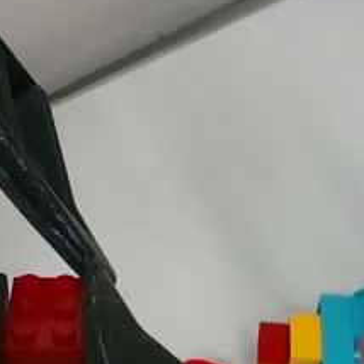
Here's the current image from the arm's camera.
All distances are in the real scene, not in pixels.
The segment joining pixel column 257, row 307 and pixel column 288, row 45 has a length of 29.6 cm.
Depth-wise, of pixel column 174, row 19 and pixel column 349, row 61, the nearer is pixel column 349, row 61.
The 3D distance between pixel column 339, row 300 and pixel column 198, row 194 comes to 18.9 cm.
From pixel column 354, row 312 to pixel column 349, row 61 it is 30.1 cm.
Pixel column 339, row 300 appears at a camera distance of 46.3 cm.
Relative to the camera, pixel column 198, row 194 is deeper than pixel column 354, row 312 by 15.9 cm.
The camera sees pixel column 288, row 45 at a depth of 71.0 cm.
